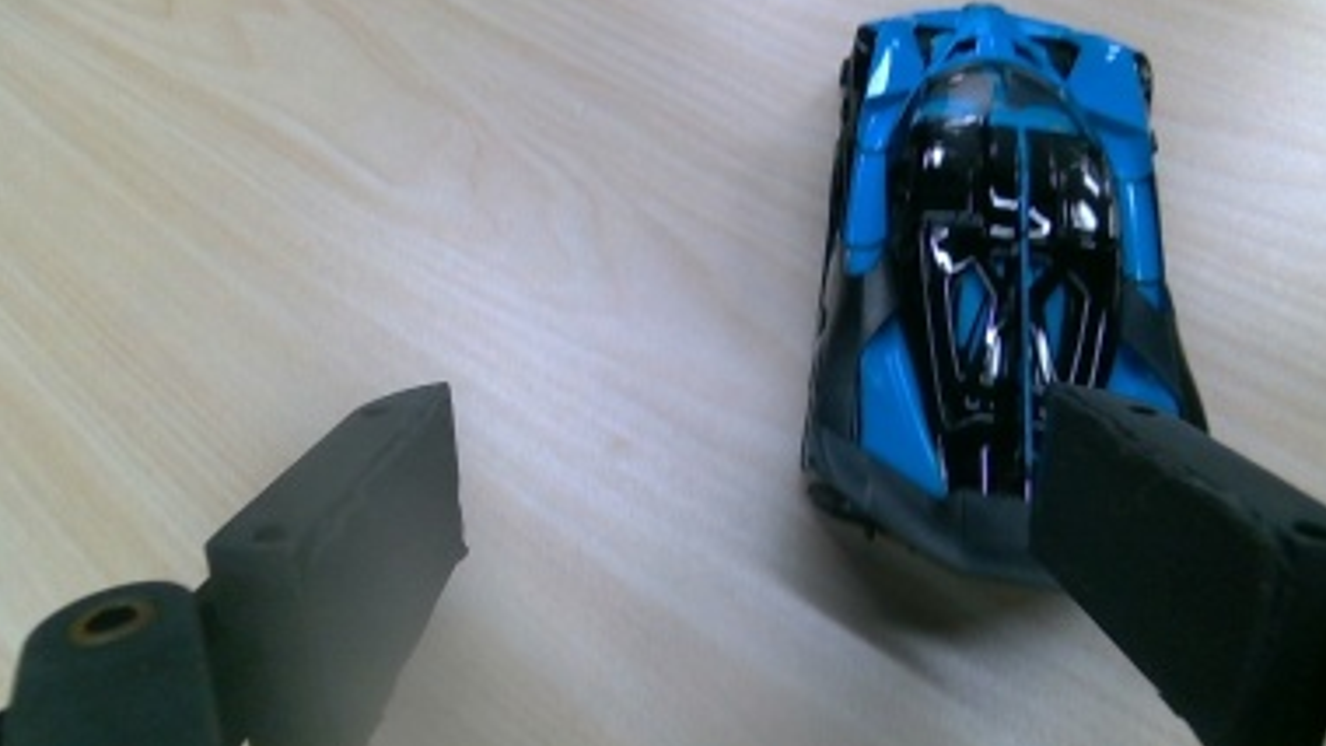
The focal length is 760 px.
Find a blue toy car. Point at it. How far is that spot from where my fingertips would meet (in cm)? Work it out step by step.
Where the fingertips would meet: pixel (741, 421), depth ≈ 11.2 cm
Blue toy car: pixel (995, 285), depth ≈ 13.5 cm
Forward = object depth − fingertip depth = 13.5 − 11.2 = 2.3 cm
Right of the fingertips ≈ 4.7 cm
Down from the fingertips ≈ -2.3 cm
Distance = √(forward² + right² + down²) = √(2.3² + 4.7² + (-2.3)²) = 5.7 cm
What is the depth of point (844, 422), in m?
0.12
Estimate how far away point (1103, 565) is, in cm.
8.1
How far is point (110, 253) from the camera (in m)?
0.19
